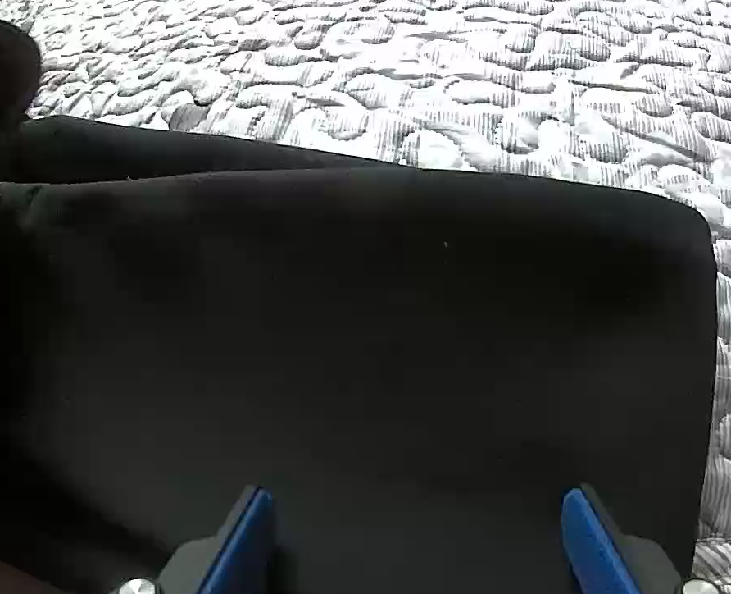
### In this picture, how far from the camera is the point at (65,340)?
Roughly 16 centimetres.

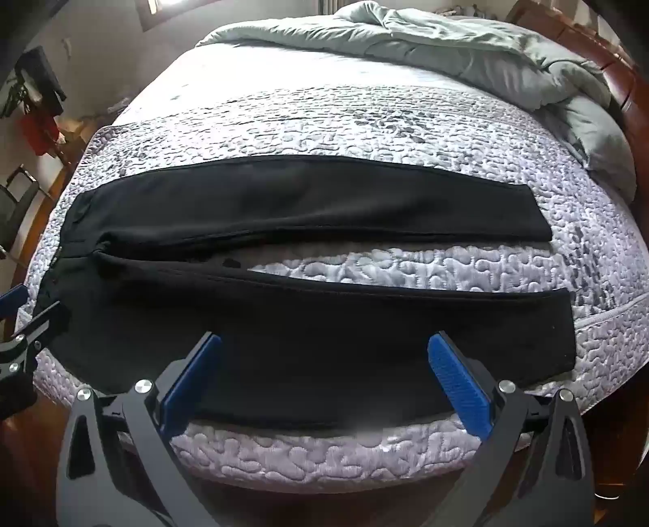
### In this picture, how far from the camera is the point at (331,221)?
Roughly 27 centimetres.

